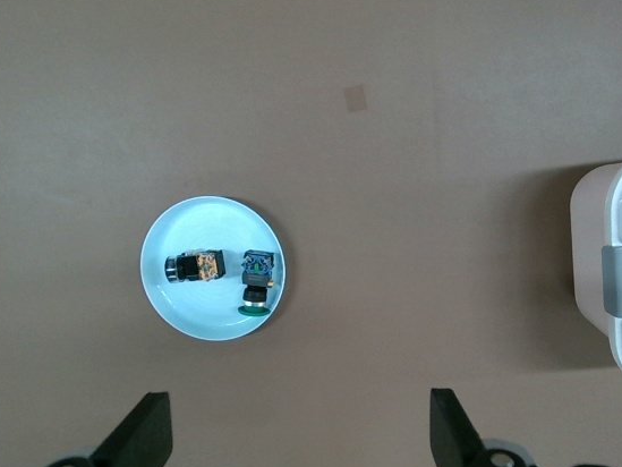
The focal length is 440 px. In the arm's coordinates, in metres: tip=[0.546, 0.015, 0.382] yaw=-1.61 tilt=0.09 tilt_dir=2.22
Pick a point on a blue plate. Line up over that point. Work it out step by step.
Blue plate: at (199, 307)
Spot straight below the gripper: (345, 236)
Error right in the image ≈ -0.191 m
Error up in the image ≈ -0.091 m
Image right, in the arm's axes = (cos(yaw), sin(yaw)) = (cos(-1.61), sin(-1.61)) = (-0.039, -0.999)
Image up, in the arm's axes = (-sin(yaw), cos(yaw)) = (0.999, -0.039)
Move = error right * image right + error up * image up = -0.191 * (-0.039, -0.999) + (-0.091) * (0.999, -0.039) = (-0.083, 0.194) m
Goal = tip + move = (0.546, 0.015) + (-0.083, 0.194) = (0.463, 0.209) m
Distance to move = sqrt((-0.083)^2 + 0.194^2) = 0.211 m
Lined up before moving (within 0.02 m)? 0.211 >= 0.02, so no
